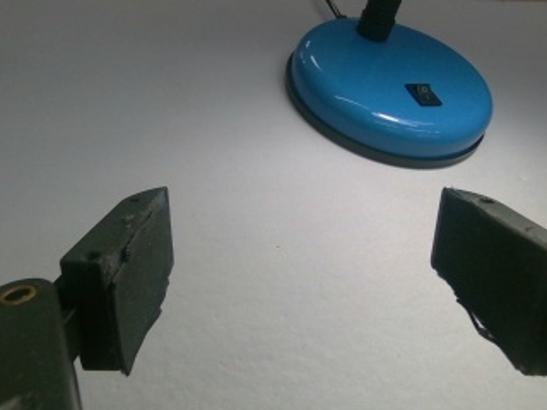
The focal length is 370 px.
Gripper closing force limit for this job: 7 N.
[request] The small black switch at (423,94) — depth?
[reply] 229 millimeters
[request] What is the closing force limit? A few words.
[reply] 7 N
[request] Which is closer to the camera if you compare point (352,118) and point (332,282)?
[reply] point (332,282)
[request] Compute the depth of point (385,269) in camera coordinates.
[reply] 175 millimeters
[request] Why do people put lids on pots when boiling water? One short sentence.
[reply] A lid traps heat so the water boils faster.
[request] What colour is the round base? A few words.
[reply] Bright blue
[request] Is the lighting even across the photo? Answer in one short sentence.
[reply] No, the upper left is dimmer than the lower part of the surface.
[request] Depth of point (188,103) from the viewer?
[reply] 226 millimeters
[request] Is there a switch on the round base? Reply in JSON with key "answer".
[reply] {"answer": "yes"}
